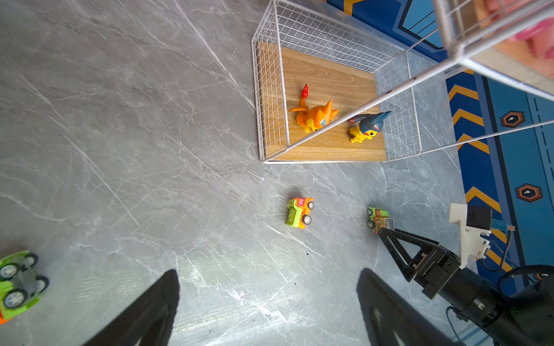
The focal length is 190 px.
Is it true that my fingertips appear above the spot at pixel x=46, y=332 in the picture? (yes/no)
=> Yes.
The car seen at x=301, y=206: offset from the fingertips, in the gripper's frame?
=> 5.0cm to the right; 9.1cm down; 18.0cm forward.
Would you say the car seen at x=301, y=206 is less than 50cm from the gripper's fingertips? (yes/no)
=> Yes.
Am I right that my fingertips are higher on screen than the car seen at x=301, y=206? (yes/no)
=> No.
